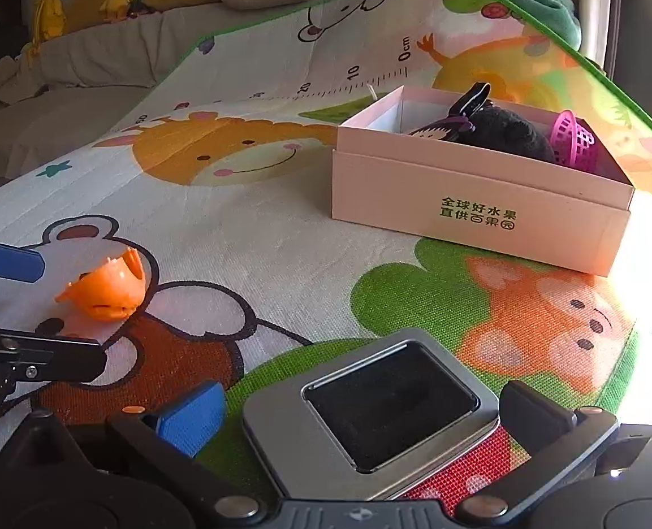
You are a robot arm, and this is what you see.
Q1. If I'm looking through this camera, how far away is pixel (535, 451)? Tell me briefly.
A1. Its depth is about 3.7 in.

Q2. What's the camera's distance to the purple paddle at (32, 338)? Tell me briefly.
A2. I can't see the purple paddle here.

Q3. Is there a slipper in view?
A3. Nope.

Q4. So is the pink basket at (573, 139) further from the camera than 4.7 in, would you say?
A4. Yep.

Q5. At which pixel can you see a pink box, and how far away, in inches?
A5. (474, 207), 9.9 in

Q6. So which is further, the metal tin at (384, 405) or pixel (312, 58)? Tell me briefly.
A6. Pixel (312, 58) is more distant.

